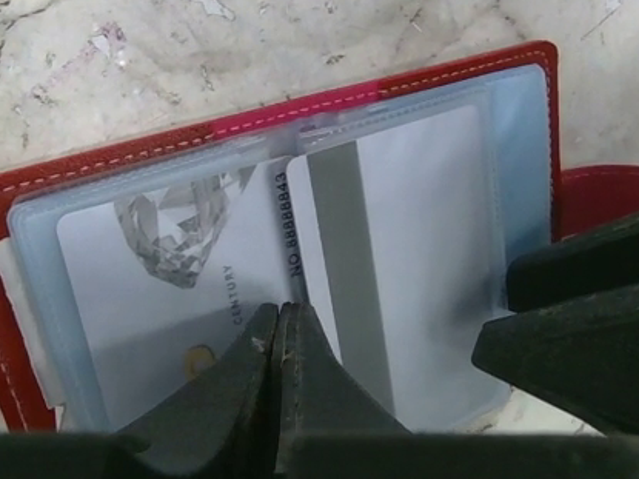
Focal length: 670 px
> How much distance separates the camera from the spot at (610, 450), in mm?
34 mm
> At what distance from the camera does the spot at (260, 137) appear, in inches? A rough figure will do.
6 in
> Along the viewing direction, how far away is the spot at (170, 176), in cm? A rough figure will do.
13 cm
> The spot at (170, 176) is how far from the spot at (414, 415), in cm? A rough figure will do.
10 cm
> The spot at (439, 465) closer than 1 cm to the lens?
No
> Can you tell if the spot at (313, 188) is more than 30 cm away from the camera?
No
